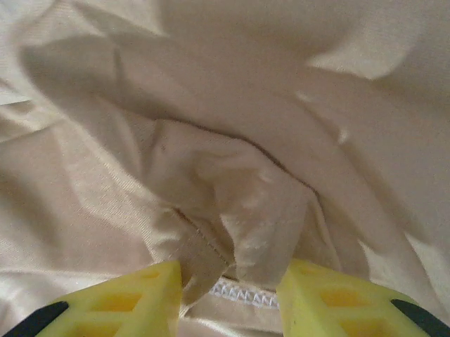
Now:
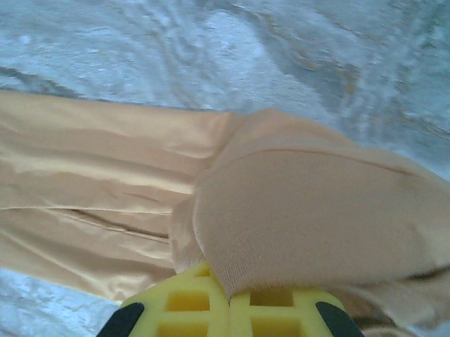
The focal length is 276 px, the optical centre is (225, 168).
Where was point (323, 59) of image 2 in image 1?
out of view
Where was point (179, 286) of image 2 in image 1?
on the gripper
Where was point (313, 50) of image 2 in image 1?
out of view
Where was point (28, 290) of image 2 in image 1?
out of view
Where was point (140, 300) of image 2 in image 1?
on the gripper
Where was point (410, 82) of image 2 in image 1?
out of view
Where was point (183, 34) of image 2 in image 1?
out of view
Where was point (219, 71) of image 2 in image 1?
out of view
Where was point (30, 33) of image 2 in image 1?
out of view
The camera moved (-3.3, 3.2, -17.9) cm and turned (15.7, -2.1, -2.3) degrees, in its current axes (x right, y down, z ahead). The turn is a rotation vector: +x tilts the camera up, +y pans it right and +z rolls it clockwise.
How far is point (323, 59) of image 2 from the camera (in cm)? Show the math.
In image 1: out of view, so can't triangulate
Depth ≈ 27.1 cm
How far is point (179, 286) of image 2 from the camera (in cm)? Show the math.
In image 1: it moves with the camera, so can't triangulate
Depth ≈ 7.2 cm
